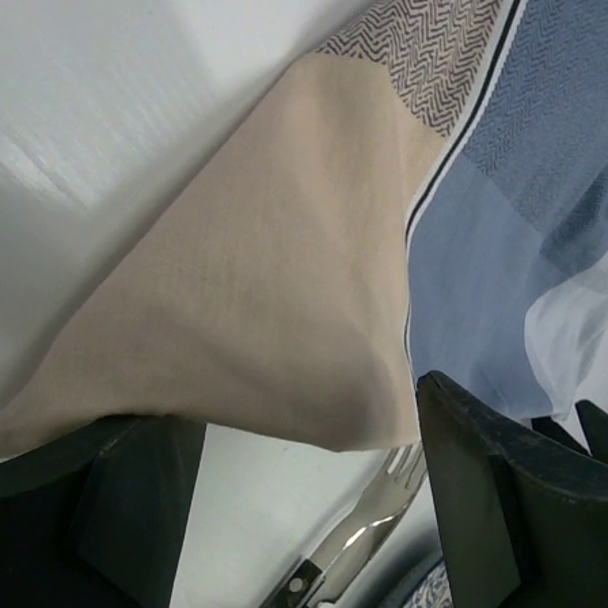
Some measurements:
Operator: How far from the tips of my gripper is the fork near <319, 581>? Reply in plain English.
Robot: The gap from the gripper tips to the fork near <319, 581> is around 14.0cm.
